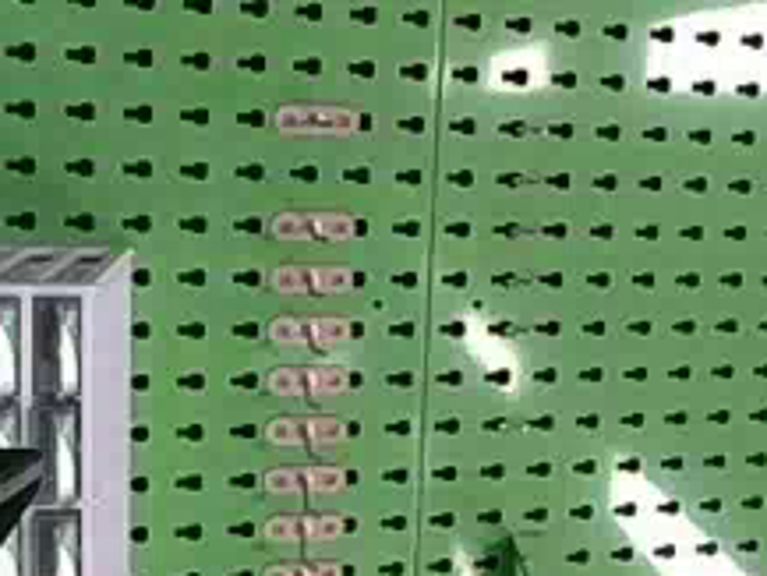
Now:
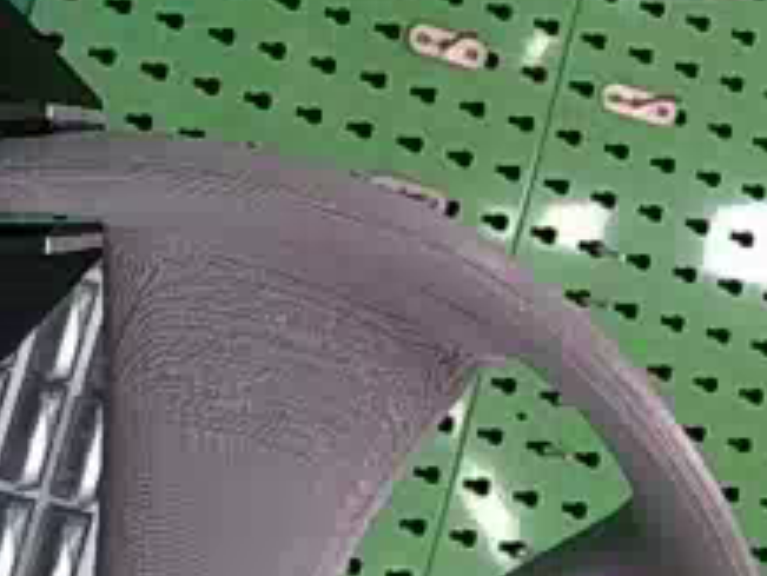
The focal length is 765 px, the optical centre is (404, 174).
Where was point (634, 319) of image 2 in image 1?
[567, 189]
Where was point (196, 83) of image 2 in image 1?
[68, 55]
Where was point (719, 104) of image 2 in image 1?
out of view
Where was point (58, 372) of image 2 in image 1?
[4, 391]
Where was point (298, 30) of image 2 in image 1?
out of view
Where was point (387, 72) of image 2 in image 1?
out of view
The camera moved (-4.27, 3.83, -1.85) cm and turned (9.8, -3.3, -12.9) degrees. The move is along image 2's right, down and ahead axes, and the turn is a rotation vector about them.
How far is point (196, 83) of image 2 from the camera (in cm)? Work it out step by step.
Match in image 1: (68, 55)
Lens distortion: small
Corrected for the turn = (68, 55) rotated by (-9.8, 3.3, 12.9) degrees = (144, 123)
Shift in x = 144 - 196 = -52 px
Pixels from centre = 144 - 404 = -260 px
Depth = (focal length * move right - pixels from centre * move ahead) / shift = (765 * (-4.27) - (-260) * (-1.85)) / (-52) = (-3266.55 - 481) / (-52) = -3747.55 / (-52) = 72.1 cm
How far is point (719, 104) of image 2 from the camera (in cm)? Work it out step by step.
Match in image 1: out of view, so can't triangulate
Estimated depth ~ 75.9 cm
